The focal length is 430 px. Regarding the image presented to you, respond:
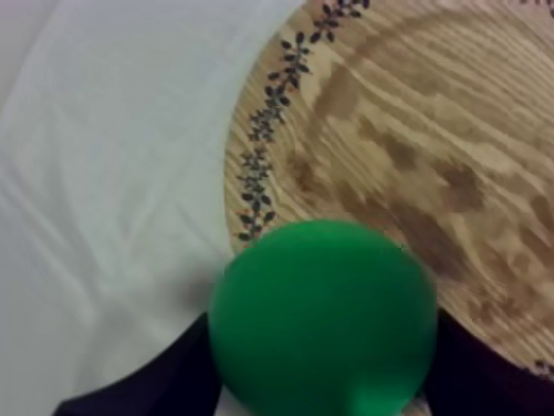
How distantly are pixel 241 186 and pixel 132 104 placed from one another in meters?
0.124

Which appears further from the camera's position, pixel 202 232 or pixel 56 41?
pixel 56 41

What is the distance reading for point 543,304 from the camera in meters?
0.238

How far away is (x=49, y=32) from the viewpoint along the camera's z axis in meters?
0.349

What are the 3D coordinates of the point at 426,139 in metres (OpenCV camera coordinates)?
(0.096, -0.044, 0.263)

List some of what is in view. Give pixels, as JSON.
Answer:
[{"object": "pear", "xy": [323, 315]}]

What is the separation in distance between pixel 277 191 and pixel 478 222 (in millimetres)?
135

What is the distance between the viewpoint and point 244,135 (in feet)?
0.958

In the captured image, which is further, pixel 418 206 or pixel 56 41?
pixel 56 41

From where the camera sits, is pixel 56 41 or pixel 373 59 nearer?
pixel 373 59

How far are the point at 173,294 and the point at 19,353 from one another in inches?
8.21

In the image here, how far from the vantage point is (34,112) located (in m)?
0.365

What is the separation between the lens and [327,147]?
28.1 centimetres

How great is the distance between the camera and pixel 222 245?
0.303m

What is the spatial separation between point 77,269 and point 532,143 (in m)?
0.365

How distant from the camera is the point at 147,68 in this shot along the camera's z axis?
328 millimetres

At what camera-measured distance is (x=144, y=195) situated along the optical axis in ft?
1.059

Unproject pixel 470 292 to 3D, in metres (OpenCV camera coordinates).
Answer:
(0.125, 0.055, 0.255)
